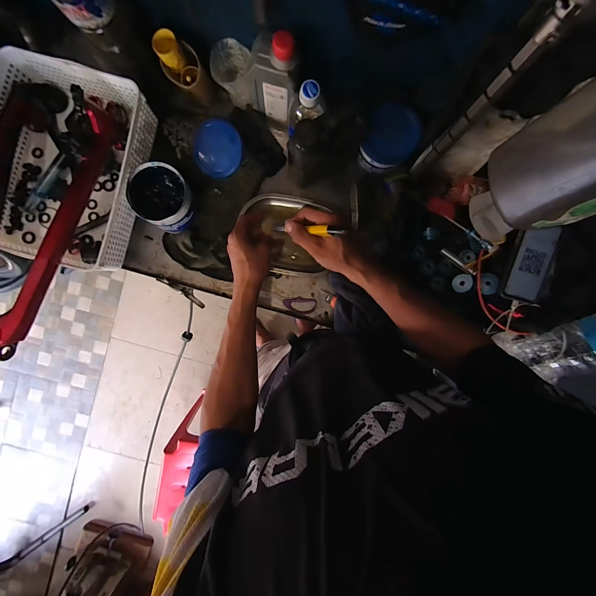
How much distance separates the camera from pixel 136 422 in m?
1.471

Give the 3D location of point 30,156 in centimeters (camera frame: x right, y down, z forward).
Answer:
(-51.6, -27.3, 53.0)

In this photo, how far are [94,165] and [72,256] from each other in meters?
0.174

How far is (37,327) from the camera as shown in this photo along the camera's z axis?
1.462 meters

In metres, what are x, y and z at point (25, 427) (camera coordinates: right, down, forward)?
(-1.446, 0.688, 1.462)

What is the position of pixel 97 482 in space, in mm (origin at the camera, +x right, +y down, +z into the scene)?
(-1084, 998, 1486)

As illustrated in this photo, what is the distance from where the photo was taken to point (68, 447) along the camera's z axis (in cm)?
147.8

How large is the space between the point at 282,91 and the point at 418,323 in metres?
0.439

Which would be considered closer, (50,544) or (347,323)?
(347,323)

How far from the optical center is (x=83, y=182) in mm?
465

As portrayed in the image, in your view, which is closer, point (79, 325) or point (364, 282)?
point (364, 282)

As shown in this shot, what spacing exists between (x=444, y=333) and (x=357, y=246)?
0.811 feet

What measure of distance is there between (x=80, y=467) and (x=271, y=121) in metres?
1.919

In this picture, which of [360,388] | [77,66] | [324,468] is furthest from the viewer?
[77,66]

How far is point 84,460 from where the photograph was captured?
1.478 m

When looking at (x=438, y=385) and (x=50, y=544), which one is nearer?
(x=438, y=385)

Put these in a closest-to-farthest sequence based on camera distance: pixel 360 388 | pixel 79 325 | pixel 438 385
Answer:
pixel 438 385
pixel 360 388
pixel 79 325

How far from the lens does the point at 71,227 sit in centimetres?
46.0

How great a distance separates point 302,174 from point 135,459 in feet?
5.701

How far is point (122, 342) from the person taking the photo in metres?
1.433

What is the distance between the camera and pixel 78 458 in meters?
1.476

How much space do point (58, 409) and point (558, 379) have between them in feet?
6.672

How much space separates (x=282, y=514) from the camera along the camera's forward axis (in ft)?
0.702
